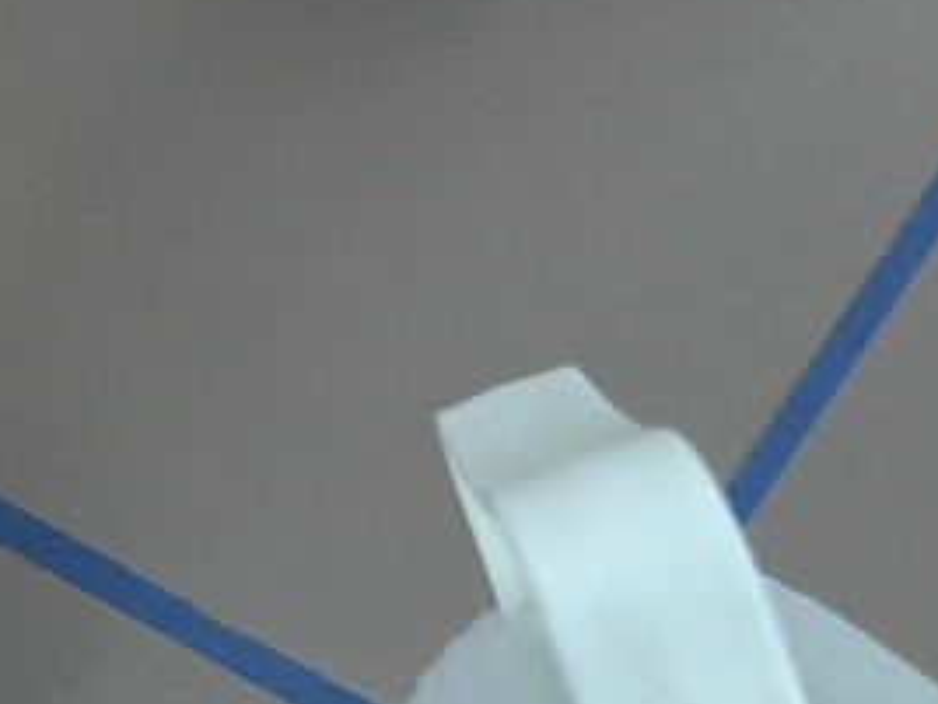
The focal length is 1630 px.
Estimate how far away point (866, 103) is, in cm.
37.7
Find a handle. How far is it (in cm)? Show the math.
Position in the image: (603, 527)
Edge pixels: (524, 623), (743, 540)
Size in pixels = sqrt((743 - 524)**2 + (623 - 540)**2) = 234 px
True size ~ 2.2 cm
Depth = focal length * true size / size in pixels = 1630 * 2.2 / 234 = 15.3 cm
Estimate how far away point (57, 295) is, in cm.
36.7
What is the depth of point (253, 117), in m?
0.364
